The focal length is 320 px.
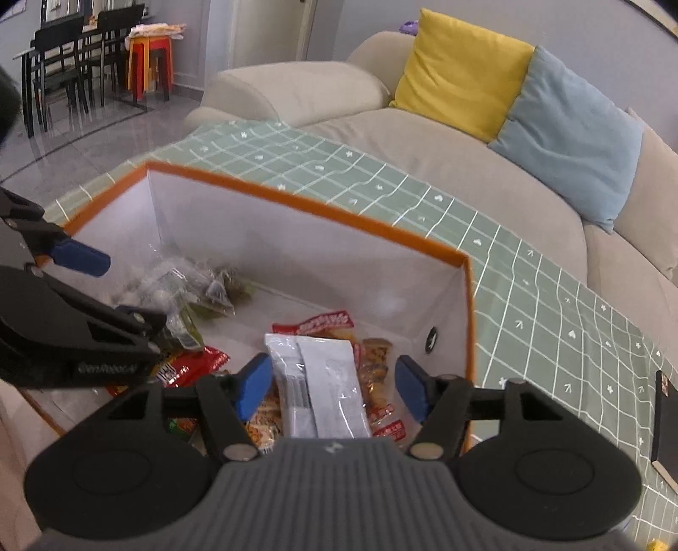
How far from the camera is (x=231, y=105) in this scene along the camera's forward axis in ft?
2.19

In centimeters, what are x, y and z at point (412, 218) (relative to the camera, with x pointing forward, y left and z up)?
(45.6, -11.4, 9.9)

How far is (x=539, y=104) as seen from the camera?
0.64m

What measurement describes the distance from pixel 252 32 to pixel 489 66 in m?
1.92

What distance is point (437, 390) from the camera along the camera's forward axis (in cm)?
9.2

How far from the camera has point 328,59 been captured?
7.062 feet

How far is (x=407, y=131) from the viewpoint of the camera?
0.71 metres

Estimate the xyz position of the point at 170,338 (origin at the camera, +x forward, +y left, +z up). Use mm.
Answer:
(211, 122, -39)

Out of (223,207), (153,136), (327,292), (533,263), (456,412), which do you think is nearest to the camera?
(456,412)

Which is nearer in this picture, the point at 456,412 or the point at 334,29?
the point at 456,412

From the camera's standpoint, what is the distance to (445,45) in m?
0.74

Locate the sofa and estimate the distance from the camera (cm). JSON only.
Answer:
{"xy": [424, 140], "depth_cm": 69.3}

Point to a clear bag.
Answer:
[170, 284]

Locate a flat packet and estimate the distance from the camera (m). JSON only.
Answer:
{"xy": [322, 382], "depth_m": 0.194}

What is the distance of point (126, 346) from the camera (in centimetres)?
10.2

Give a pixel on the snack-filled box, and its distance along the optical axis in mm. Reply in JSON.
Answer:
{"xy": [305, 204], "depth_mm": 231}

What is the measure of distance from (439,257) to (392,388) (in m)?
0.11

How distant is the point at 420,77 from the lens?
2.712ft

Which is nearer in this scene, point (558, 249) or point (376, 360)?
point (376, 360)

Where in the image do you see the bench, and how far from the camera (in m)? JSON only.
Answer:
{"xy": [530, 271], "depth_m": 0.435}

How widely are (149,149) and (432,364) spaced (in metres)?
1.64

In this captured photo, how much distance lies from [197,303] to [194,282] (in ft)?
0.06
